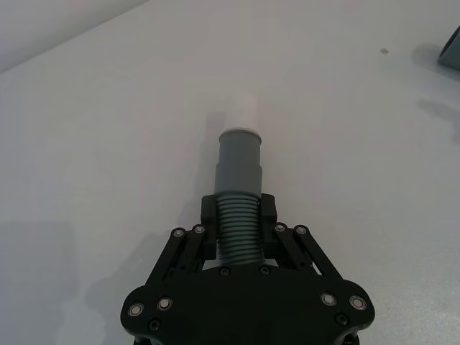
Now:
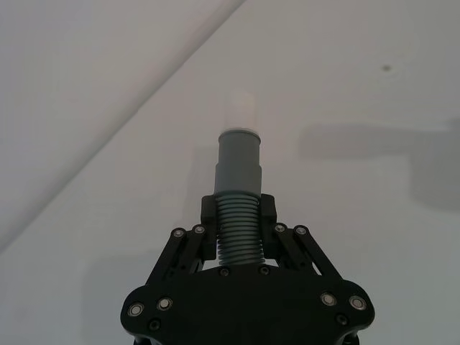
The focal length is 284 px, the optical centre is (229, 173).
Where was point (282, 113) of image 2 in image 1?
[279, 70]
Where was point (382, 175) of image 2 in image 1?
[371, 156]
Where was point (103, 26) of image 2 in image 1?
out of view
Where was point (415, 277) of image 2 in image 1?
[385, 266]
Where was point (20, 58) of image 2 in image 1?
out of view
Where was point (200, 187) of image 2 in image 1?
[168, 122]
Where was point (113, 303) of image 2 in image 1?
[17, 230]
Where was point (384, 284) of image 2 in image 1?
[352, 267]
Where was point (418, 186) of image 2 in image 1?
[404, 176]
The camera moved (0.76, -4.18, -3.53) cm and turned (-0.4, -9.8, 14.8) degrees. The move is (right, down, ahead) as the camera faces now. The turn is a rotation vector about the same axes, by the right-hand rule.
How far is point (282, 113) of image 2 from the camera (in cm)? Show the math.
In image 1: (279, 70)
Lens distortion: small
Without the rotation = (279, 70) rotated by (0.4, 9.8, -14.8) degrees = (301, 48)
Shift in y = 48 - 113 = -65 px
Pixels from centre = 48 - 173 = -125 px
Depth = (focal length · move down - pixels from centre · move ahead) / shift = (284 · (-4.18) - (-125) · (-3.53)) / (-65) = (-1187.12 - 441.25) / (-65) = -1628.37 / (-65) = 25.1 cm
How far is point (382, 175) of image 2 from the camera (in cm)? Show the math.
In image 1: (371, 156)
Lens distortion: small
Without the rotation = (371, 156) rotated by (0.4, 9.8, -14.8) degrees = (427, 106)
Shift in y = 106 - 175 = -69 px
Pixels from centre = 106 - 173 = -67 px
Depth = (focal length · move down - pixels from centre · move ahead) / shift = (284 · (-4.18) - (-67) · (-3.53)) / (-69) = (-1187.12 - 236.51) / (-69) = -1423.63 / (-69) = 20.6 cm
